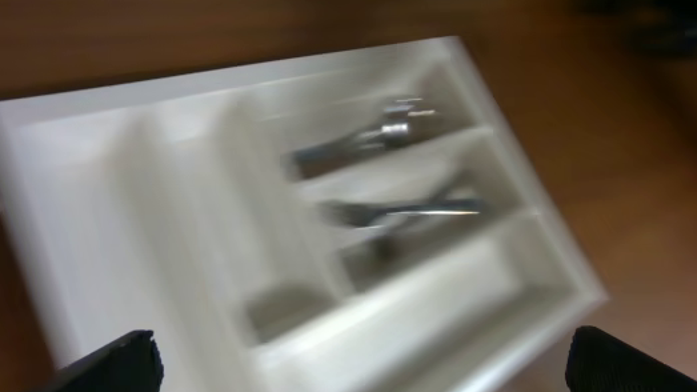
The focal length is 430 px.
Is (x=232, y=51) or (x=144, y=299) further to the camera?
(x=232, y=51)

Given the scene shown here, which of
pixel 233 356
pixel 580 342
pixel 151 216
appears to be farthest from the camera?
pixel 151 216

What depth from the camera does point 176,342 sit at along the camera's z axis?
322mm

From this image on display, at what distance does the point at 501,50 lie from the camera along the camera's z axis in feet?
2.04

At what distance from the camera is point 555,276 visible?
45.1 centimetres

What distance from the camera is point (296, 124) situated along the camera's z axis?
0.43 m

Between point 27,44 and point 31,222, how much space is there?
176 mm

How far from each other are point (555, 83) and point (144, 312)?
62.0cm

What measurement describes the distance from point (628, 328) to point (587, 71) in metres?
0.42

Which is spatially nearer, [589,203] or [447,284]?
[447,284]

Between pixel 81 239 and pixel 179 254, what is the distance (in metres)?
0.07

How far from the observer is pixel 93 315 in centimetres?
30.9

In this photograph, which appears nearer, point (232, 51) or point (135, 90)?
point (135, 90)

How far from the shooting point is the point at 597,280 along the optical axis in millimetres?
515

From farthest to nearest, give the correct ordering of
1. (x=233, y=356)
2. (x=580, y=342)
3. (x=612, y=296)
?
(x=612, y=296) → (x=233, y=356) → (x=580, y=342)

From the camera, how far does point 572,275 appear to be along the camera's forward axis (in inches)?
17.21

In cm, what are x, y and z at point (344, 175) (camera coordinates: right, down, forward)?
(-0.3, -1.8, 38.4)

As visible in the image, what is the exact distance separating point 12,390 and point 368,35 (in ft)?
1.53

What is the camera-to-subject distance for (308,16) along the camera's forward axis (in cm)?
49.8

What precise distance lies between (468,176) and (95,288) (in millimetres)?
377

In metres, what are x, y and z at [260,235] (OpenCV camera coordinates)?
(-0.075, 0.034, 0.377)

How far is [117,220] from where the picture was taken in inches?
13.37

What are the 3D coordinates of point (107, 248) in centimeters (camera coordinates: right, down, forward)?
(-18.0, 3.9, 32.9)
